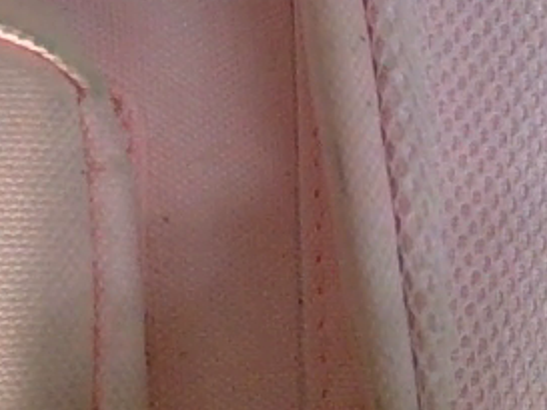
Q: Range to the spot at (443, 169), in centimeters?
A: About 8.8 centimeters.
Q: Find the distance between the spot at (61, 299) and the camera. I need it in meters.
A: About 0.098 meters.
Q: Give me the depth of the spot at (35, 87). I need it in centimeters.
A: About 9.9 centimeters.
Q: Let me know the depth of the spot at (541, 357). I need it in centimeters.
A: About 9.0 centimeters.
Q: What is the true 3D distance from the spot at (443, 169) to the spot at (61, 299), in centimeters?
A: About 4.8 centimeters.
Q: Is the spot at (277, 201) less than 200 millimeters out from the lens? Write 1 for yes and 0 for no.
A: 1
